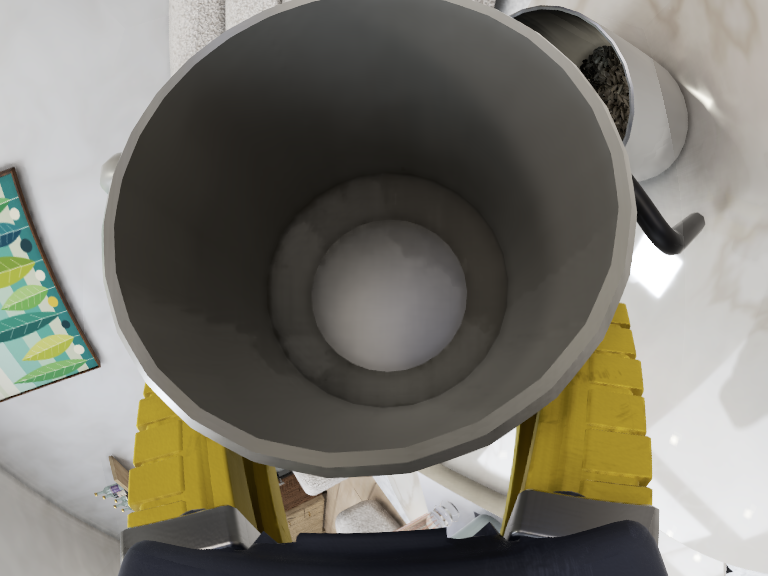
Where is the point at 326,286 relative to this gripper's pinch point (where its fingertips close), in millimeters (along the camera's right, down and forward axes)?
(-27, -6, 32)

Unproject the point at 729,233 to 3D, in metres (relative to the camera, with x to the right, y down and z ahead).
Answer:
(0.220, -0.035, 0.172)

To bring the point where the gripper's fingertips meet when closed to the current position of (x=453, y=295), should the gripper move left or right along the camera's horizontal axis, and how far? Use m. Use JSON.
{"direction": "right", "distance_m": 0.032}

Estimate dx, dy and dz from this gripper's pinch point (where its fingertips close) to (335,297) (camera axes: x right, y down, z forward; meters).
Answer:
(-0.022, -0.001, 0.030)

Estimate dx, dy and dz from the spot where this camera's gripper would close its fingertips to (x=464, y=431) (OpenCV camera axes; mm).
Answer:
(12, 15, -95)

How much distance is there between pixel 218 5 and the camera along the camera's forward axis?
0.92 metres

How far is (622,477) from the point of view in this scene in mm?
52

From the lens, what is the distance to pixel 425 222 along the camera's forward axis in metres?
0.18

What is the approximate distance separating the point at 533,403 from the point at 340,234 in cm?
14.5

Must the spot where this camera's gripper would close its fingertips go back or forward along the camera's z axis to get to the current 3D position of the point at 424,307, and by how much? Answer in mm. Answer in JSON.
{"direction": "forward", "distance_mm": 26}

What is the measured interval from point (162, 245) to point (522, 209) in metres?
0.11

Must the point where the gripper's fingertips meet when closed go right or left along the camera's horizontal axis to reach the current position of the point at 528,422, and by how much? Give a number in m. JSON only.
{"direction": "right", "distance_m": 0.042}

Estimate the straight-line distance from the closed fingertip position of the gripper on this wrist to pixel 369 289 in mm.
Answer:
31

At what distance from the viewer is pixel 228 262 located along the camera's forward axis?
0.408ft

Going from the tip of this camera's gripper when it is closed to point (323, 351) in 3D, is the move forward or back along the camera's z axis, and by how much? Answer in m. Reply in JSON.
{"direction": "forward", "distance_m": 0.020}

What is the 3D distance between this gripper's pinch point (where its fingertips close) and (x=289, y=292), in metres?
0.05

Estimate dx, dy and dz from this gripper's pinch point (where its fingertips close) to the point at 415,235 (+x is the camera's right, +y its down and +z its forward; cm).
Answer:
(1.5, -3.0, 3.4)

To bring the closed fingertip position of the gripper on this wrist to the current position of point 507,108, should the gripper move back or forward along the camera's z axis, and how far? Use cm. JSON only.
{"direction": "back", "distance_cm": 5.2}

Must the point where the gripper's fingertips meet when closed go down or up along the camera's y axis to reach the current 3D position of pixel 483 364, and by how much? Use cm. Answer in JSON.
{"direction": "down", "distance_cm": 2.2}

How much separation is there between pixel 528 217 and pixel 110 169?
5.19 inches
